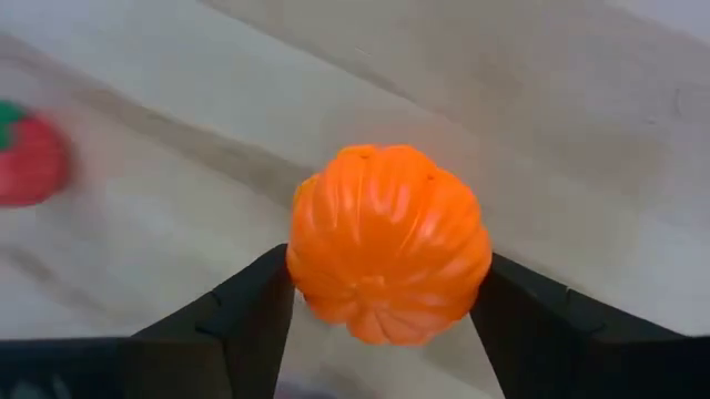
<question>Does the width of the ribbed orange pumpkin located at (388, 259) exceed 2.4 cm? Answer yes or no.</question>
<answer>Yes.</answer>
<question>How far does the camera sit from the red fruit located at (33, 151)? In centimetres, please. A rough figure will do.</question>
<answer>From where the picture was taken, the red fruit located at (33, 151) is about 14 cm away.</answer>
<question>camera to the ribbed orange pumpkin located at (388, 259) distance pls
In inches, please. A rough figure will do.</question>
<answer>The range from the camera to the ribbed orange pumpkin located at (388, 259) is 3 in.</answer>
